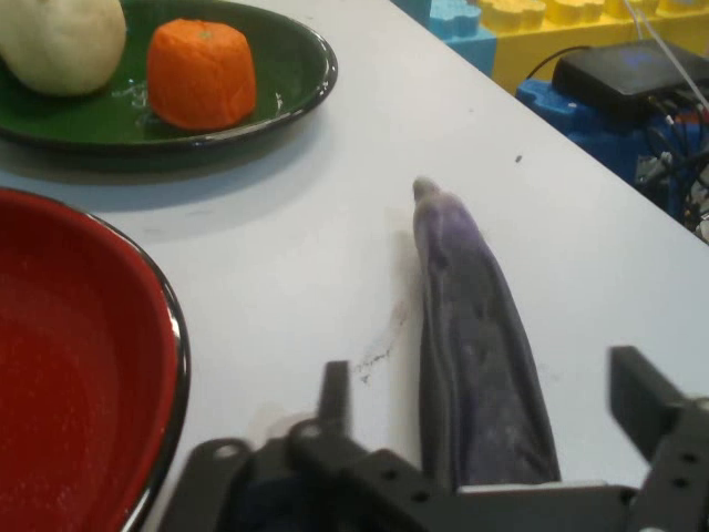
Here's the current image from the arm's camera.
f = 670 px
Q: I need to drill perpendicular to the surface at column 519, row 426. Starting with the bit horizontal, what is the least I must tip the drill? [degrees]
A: 81
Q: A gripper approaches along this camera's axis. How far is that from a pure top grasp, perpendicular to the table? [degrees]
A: 51
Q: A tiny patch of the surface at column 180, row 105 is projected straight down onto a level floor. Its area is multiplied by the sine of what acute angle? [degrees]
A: 1
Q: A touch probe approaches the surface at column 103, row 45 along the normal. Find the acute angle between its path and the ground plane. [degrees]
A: 2
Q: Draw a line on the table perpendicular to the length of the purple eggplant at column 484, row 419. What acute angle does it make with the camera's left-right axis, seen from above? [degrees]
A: 3
